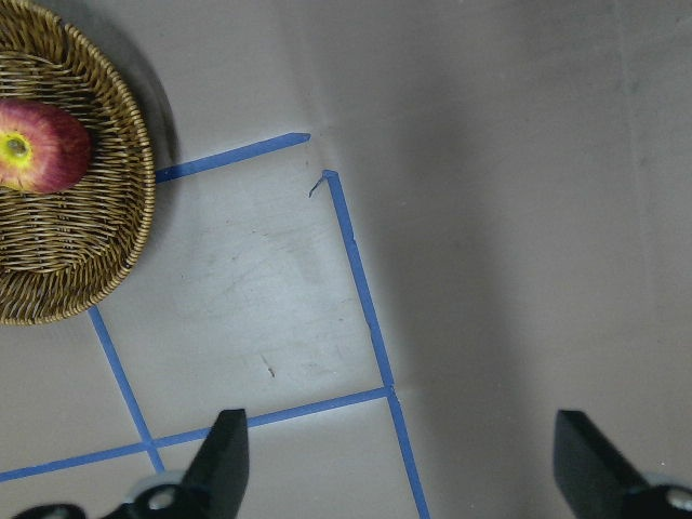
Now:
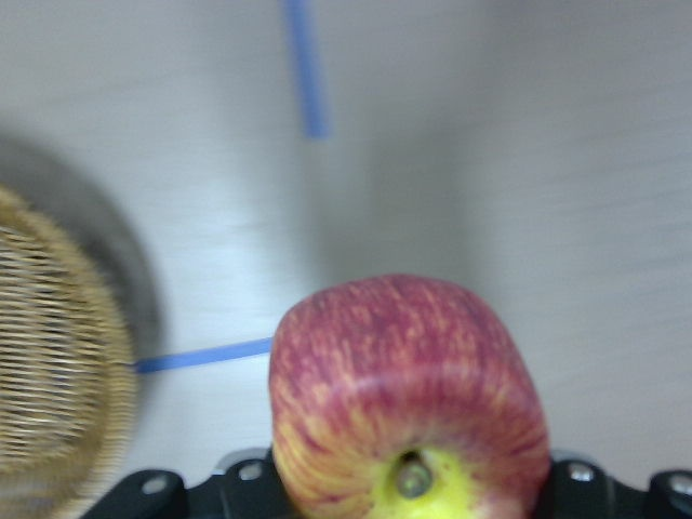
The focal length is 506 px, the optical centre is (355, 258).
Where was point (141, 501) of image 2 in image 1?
on the gripper
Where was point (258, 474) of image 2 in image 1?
on the gripper
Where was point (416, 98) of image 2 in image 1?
out of view
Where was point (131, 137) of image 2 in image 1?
out of view
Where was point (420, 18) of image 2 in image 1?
out of view
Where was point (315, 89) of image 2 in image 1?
out of view
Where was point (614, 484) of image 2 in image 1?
on the gripper
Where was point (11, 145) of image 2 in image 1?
out of view
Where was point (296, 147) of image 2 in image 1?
out of view
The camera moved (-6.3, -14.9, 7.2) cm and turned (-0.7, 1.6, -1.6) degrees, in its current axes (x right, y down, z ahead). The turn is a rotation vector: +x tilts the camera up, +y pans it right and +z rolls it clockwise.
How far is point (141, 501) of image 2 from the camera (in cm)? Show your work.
Same point in image 1: it moves with the camera, so can't triangulate
Depth ~ 9.4 cm
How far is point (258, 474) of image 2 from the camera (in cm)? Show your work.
Same point in image 1: it moves with the camera, so can't triangulate
Depth ~ 10.5 cm
